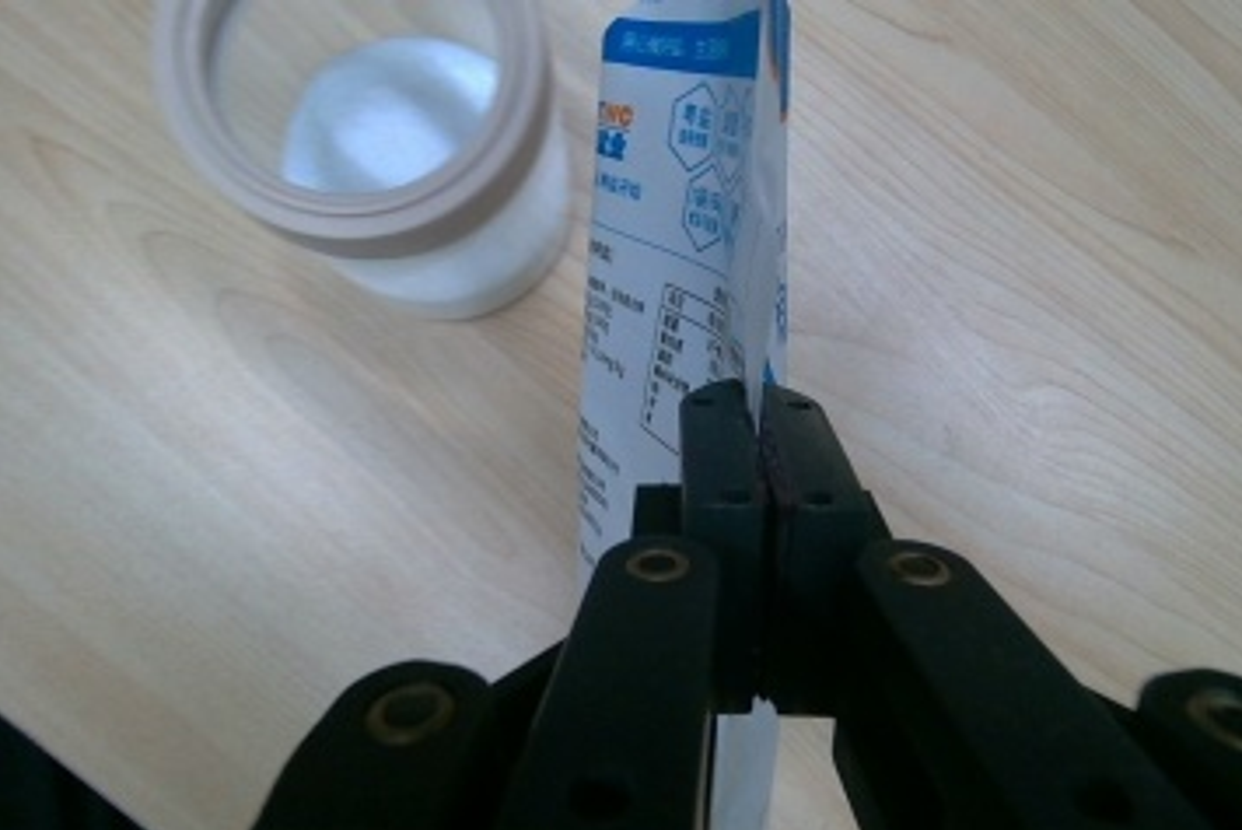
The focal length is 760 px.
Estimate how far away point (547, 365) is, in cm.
24.7
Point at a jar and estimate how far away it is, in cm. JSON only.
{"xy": [358, 113], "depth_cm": 20.1}
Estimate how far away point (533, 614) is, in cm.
24.2
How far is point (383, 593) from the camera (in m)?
0.239
